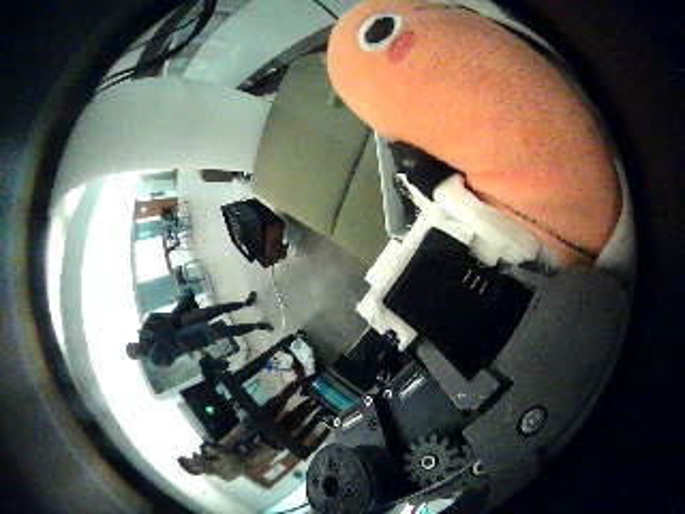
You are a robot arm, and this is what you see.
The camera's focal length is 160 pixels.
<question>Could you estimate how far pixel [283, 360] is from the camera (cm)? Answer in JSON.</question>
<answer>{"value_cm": 113.5}</answer>
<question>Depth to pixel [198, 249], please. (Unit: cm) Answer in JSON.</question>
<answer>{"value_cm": 347.8}</answer>
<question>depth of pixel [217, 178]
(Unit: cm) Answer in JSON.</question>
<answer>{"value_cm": 142.5}</answer>
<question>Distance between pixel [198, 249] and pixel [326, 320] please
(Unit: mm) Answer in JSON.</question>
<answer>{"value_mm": 4383}</answer>
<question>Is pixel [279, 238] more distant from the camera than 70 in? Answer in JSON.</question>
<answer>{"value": false}</answer>
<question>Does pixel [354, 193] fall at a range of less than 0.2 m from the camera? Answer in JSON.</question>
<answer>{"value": false}</answer>
